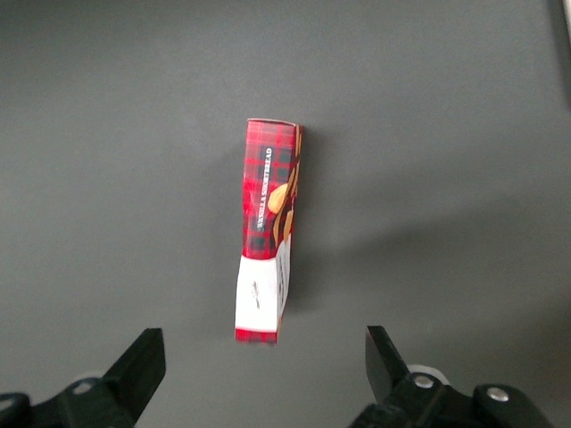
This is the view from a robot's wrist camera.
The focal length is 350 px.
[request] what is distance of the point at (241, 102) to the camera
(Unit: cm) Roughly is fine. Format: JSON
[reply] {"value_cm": 38}
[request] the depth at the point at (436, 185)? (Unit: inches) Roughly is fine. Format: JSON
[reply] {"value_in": 15}
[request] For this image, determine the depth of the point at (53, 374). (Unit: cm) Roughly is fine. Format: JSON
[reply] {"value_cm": 48}
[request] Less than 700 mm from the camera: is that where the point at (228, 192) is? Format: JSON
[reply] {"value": true}
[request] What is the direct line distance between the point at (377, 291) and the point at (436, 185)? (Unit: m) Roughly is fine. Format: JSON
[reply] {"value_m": 0.14}
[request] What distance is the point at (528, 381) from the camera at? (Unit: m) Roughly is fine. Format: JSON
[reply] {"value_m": 0.42}
